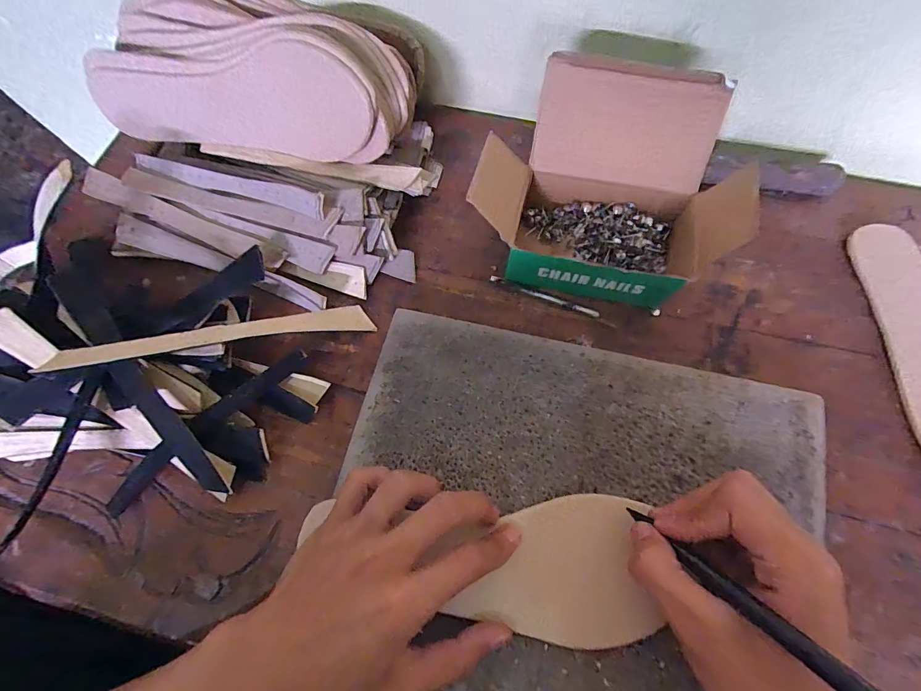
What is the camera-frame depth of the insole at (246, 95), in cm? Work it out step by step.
Edge pixels: (86, 76), (370, 109)
Real size across the line of sight ≈ 21.4 cm
Apparent size = √((370 − 86)² + (109 − 76)²) = 286 px
Focal length ≈ 410 px
Distance from the camera = focal length × real size / apparent size = 410 × 21.4 / 286 = 30.7 cm
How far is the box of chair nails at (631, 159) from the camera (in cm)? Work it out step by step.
Edge pixels: (466, 192), (759, 192)
Real size across the line of sight ≈ 20.5 cm
Apparent size = 759 − 466 = 293 px
Distance from the camera = focal length × real size / apparent size = 410 × 20.5 / 293 = 28.7 cm
